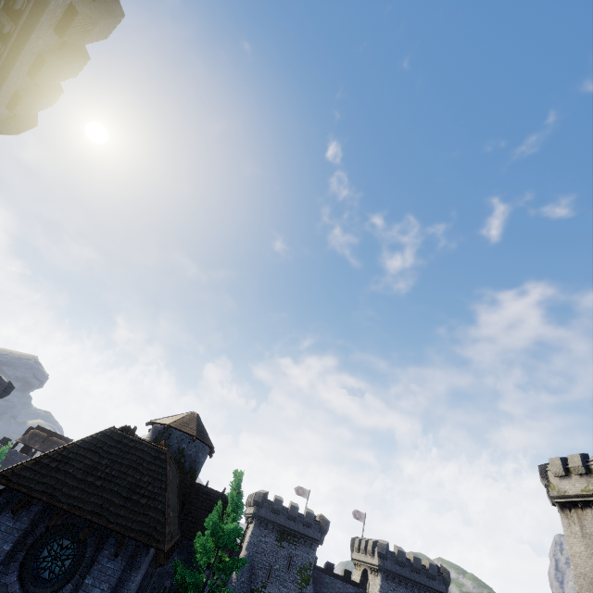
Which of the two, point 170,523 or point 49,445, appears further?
point 49,445

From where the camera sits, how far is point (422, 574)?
144ft

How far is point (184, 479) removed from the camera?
2316 cm

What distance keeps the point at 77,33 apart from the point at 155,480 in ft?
55.6

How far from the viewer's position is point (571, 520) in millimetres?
30094

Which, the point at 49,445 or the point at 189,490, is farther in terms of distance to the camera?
the point at 49,445

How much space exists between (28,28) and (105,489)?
16017mm

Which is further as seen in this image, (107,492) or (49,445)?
(49,445)

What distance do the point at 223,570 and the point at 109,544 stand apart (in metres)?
5.65

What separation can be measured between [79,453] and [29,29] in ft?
50.3

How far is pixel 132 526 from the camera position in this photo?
11.3m

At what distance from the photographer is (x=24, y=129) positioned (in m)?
14.0

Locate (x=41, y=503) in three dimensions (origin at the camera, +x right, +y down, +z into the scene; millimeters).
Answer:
(-9632, 7814, 11188)

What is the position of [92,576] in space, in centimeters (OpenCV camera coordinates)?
(-719, 987, 1044)

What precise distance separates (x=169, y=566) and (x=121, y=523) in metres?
12.7

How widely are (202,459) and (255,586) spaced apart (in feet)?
91.2

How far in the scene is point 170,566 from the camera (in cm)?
1973

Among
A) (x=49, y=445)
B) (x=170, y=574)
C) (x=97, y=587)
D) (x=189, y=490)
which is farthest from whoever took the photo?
(x=49, y=445)

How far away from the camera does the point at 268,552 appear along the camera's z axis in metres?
41.1

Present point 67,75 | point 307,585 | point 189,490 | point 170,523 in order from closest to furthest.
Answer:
point 67,75, point 170,523, point 189,490, point 307,585

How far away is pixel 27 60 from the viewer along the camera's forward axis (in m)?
9.95

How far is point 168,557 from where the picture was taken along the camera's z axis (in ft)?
42.9

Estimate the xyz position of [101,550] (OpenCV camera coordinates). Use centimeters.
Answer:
(-729, 950, 1108)
